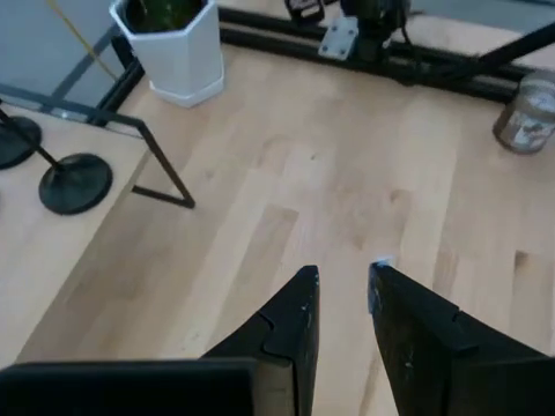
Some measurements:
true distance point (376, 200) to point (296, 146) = 6 inches
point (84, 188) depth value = 14 inches
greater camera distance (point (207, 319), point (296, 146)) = point (296, 146)
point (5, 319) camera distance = 13 inches
